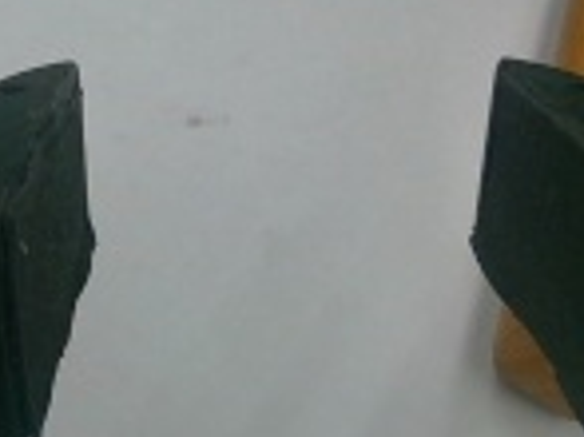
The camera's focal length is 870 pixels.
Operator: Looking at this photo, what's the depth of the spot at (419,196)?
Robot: 8.6 inches
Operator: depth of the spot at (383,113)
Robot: 9.2 inches
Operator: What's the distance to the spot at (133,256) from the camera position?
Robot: 7.8 inches
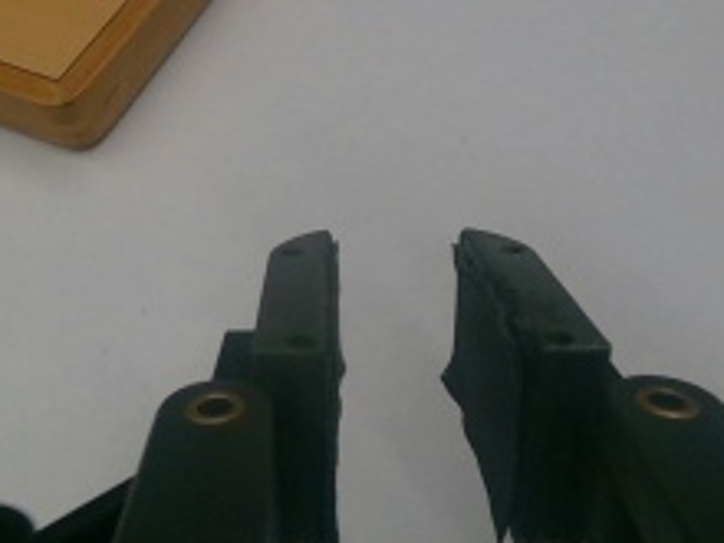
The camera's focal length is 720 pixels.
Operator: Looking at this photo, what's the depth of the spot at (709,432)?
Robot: 2.7 inches
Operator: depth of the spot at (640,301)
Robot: 7.2 inches
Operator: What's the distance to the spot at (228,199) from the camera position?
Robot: 7.8 inches
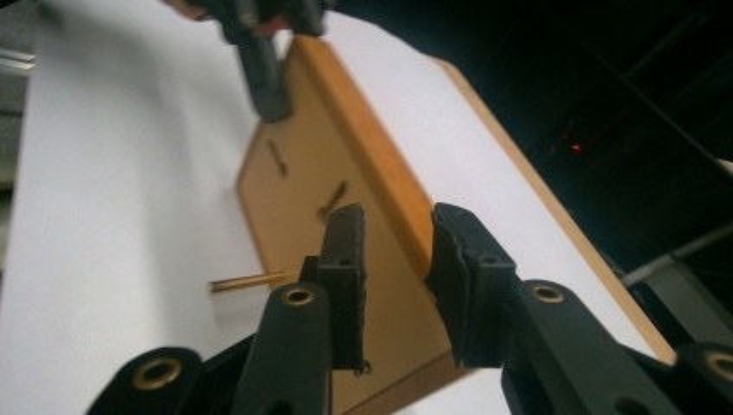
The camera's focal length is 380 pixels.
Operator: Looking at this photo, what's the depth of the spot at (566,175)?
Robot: 67.9 inches
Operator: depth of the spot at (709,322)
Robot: 51.2 inches
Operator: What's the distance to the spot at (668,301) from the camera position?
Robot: 54.5 inches
